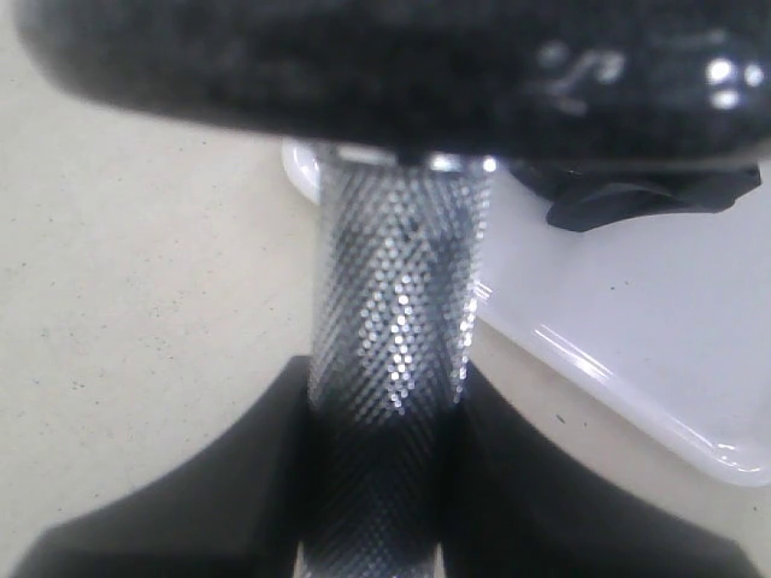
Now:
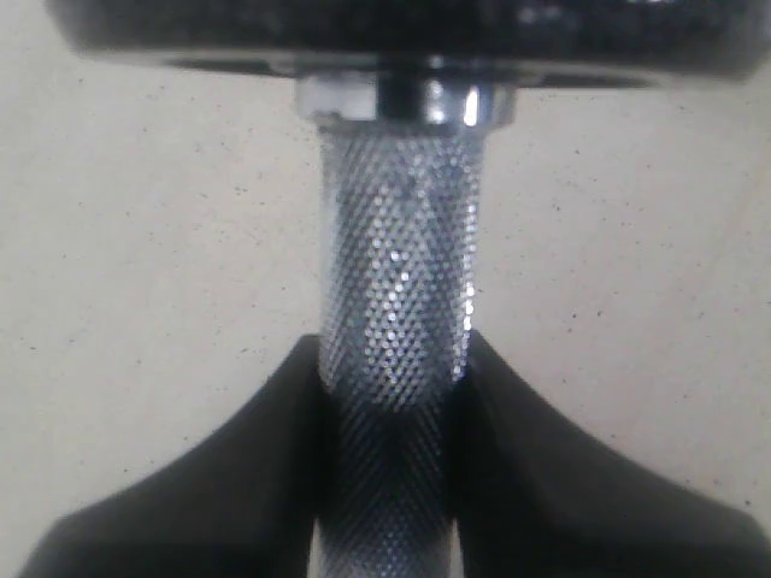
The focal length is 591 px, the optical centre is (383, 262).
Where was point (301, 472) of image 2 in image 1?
on the gripper
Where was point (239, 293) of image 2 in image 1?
[47, 477]
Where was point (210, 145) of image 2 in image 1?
[52, 313]
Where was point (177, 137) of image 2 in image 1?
[18, 298]
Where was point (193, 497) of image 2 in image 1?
on the gripper
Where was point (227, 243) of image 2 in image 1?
[46, 421]
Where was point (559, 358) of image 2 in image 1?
out of view
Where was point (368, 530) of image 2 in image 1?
moved
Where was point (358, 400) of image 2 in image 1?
moved
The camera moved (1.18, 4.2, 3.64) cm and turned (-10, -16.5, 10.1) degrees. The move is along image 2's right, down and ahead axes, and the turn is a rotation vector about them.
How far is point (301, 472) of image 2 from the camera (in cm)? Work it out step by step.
In image 1: it moves with the camera, so can't triangulate
Depth: about 8.7 cm
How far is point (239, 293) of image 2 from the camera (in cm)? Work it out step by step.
In image 1: (47, 477)
Lens distortion: small
Corrected for the turn = (47, 477) rotated by (10, 16.5, -10.1) degrees = (282, 384)
Disparity in y = 384 - 293 = 91 px
Pixels from centre = 384 - 262 = 122 px
Depth = (focal length * move down - pixels from centre * move ahead) / disparity = (591 * 4.2 - 122 * 3.64) / 91 = (2482.2 - 444.08) / 91 = 2038.12 / 91 = 22.4 cm
